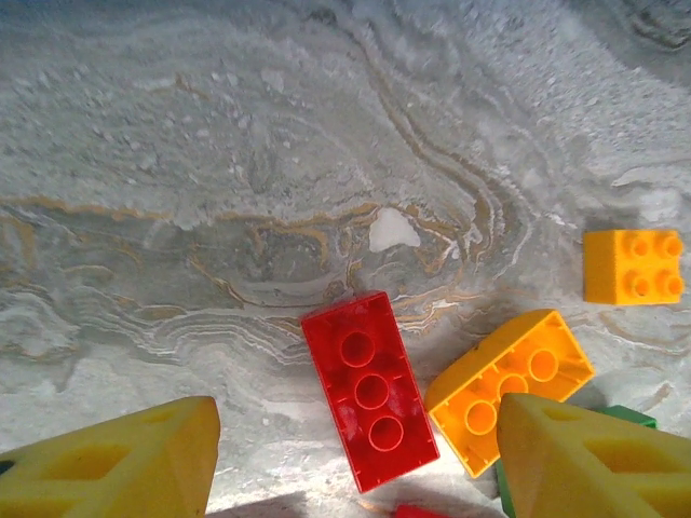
**Looking at this photo, what's the depth of the red brick @ column 370, row 386 in centimeters?**
15.3 cm

**Guess the length of the red brick @ column 370, row 386. Use centimeters.**
6.4 cm

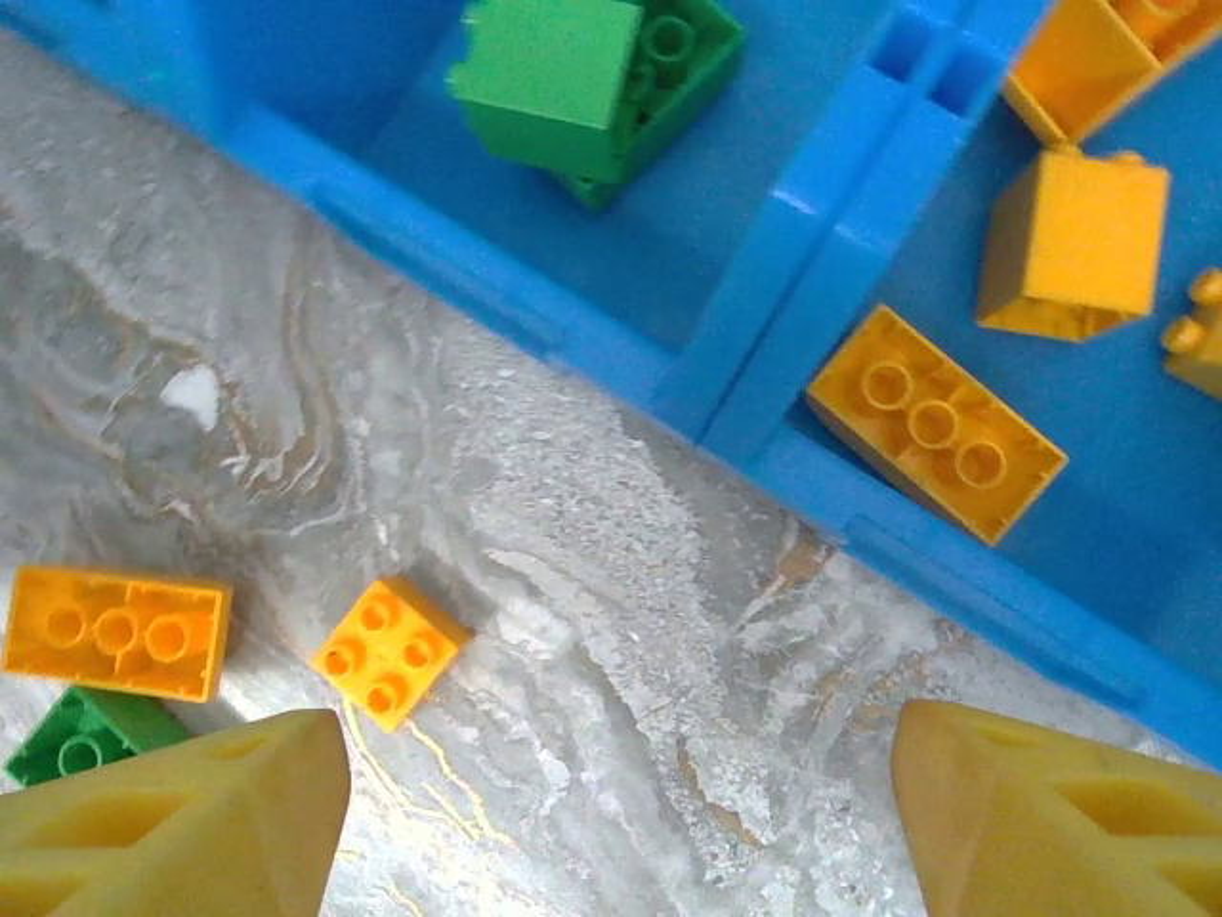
**Looking at this photo, what's the depth of the blue tray @ column 821, row 239 in centimeters?**
11.9 cm

